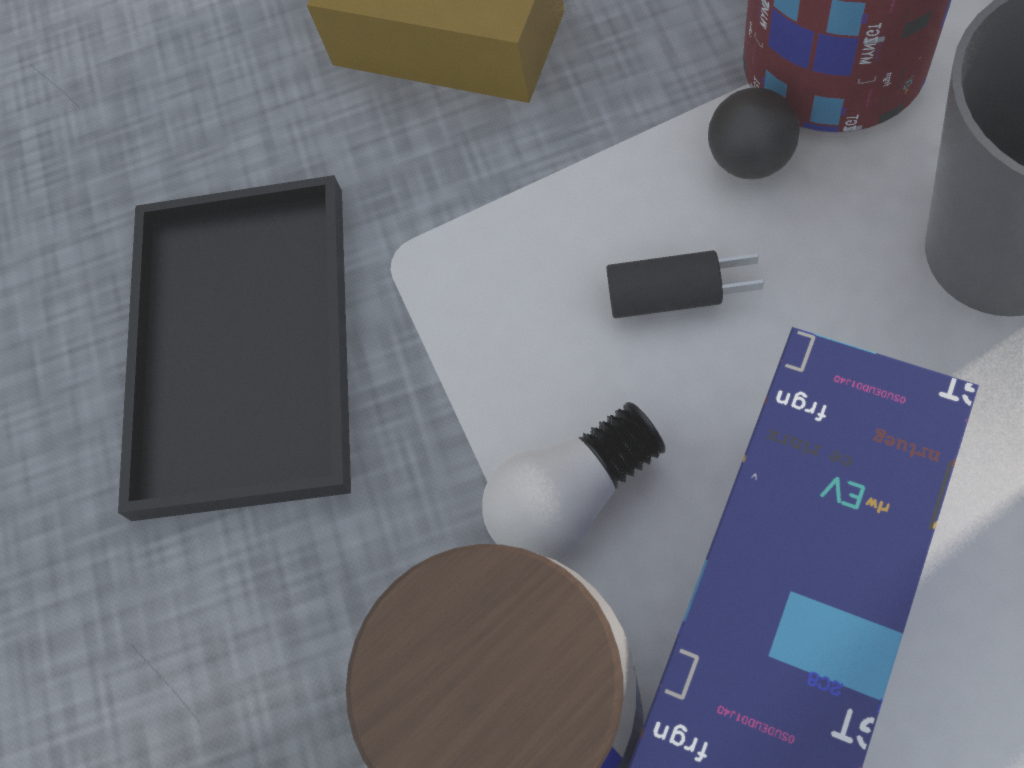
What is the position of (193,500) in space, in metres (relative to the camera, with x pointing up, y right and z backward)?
(-0.049, -0.134, -0.469)

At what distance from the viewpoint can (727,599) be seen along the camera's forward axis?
336 mm

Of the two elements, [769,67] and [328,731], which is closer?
[328,731]

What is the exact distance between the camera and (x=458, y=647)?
1.083 feet

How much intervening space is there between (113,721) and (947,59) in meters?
0.470

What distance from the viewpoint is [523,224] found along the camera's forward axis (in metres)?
0.515

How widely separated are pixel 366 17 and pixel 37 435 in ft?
0.805

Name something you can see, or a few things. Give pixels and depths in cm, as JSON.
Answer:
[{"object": "tray", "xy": [236, 352], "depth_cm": 50.5}, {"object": "ball", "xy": [753, 133], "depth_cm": 47.5}]

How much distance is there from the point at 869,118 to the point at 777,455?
8.52 inches

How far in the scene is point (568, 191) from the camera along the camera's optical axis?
20.40 inches

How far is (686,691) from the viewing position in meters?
0.327

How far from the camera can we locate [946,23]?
52.6cm

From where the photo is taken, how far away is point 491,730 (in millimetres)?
320

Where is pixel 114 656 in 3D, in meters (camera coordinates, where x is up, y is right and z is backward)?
(-0.113, -0.165, -0.461)

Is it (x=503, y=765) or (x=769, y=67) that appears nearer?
(x=503, y=765)

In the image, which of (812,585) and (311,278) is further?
(311,278)

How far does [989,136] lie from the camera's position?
17.93 inches

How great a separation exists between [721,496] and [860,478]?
11.1cm
